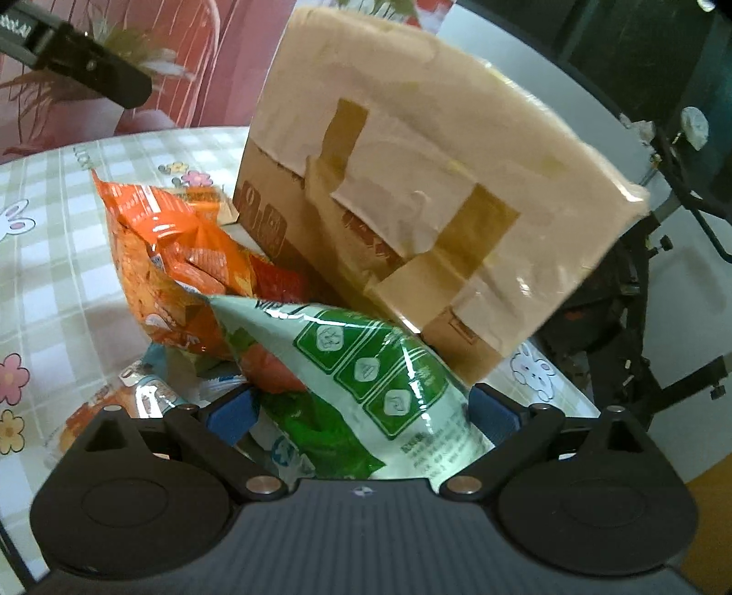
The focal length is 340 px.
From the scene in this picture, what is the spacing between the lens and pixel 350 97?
0.195 m

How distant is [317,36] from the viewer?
19.4 cm

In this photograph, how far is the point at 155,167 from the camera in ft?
1.152

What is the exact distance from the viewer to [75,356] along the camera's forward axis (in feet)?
0.555

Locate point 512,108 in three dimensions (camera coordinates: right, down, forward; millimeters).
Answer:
(73, -95, 136)

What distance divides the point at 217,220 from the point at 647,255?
1247 millimetres

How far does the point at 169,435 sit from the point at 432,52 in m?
0.209

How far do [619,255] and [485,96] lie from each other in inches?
46.65

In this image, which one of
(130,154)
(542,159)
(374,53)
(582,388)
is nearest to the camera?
(542,159)

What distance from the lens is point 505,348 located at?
0.607 feet

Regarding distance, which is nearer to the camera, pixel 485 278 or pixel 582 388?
pixel 485 278

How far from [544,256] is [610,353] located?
1130mm

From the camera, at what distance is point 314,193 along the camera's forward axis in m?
0.243

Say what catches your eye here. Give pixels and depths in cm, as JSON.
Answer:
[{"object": "glossy green-and-white bag", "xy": [366, 380], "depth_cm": 11.2}]

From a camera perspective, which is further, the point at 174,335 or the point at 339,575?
the point at 174,335

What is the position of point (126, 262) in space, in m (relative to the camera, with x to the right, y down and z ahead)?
(-0.119, -0.020, 0.141)

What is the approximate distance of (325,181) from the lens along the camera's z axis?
23.1 cm

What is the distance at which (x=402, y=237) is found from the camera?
0.205 meters
